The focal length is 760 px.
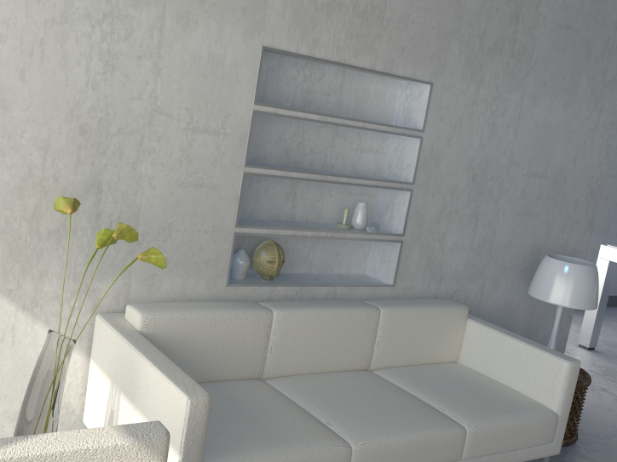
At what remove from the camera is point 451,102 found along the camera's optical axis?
362cm

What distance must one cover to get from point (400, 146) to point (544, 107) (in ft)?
2.96

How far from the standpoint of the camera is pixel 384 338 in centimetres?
339

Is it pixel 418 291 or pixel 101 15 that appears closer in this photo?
pixel 101 15

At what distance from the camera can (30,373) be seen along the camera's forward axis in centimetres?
275

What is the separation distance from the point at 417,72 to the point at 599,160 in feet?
5.02

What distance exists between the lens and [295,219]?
3.52 meters

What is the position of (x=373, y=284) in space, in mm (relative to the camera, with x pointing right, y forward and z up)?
(310, 3595, -256)

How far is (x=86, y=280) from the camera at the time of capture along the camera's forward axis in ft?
9.15

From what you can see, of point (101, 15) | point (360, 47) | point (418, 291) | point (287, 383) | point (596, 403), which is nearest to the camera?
point (101, 15)

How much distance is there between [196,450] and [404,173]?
6.13 ft

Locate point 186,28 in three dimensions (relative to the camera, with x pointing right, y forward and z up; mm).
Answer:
(-450, 2791, 747)

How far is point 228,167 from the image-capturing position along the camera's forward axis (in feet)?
9.91

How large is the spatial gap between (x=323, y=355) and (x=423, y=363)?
62 cm

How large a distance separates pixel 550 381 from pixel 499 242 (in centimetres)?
97

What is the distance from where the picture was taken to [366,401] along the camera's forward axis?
2.95 meters

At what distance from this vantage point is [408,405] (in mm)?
2991

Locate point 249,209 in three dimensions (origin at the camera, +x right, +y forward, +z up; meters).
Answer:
(-0.26, 3.37, 0.09)

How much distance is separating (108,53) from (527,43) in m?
2.17

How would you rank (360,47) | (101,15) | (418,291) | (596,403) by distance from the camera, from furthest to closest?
(596,403) → (418,291) → (360,47) → (101,15)

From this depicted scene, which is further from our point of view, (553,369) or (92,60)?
(553,369)

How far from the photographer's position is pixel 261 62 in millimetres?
2993
